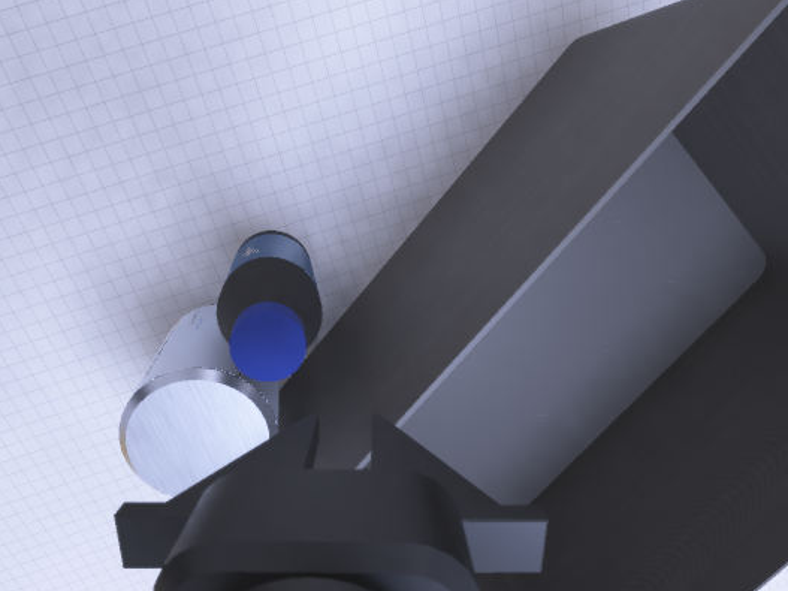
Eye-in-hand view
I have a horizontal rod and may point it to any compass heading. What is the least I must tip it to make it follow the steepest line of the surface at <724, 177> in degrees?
90°.
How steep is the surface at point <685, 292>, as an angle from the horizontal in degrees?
0°.
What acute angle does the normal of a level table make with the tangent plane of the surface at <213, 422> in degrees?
90°.
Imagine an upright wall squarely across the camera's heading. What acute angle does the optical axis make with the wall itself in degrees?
20°.
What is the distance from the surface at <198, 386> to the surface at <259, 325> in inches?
2 inches.
